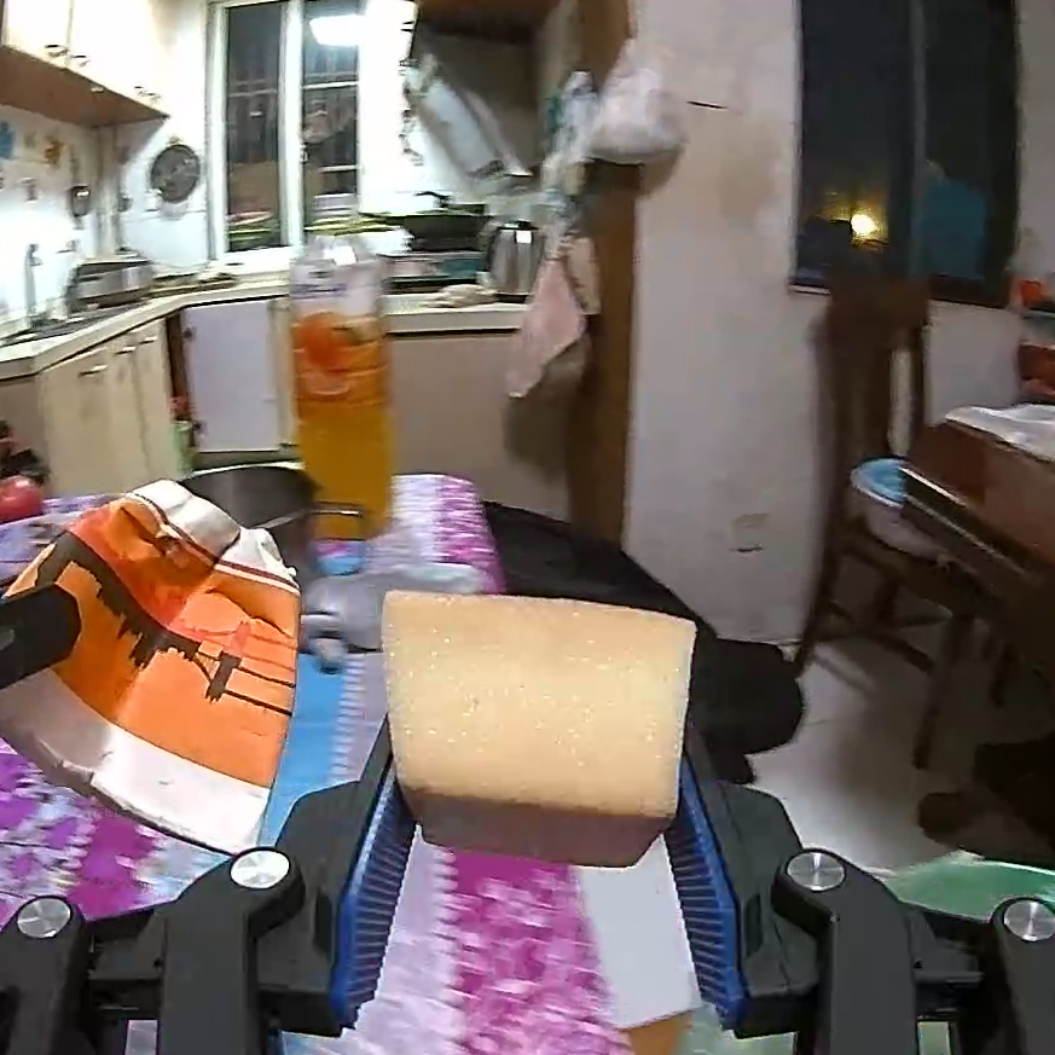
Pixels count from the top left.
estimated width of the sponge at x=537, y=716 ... 1.6 inches
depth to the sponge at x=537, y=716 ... 4.0 inches
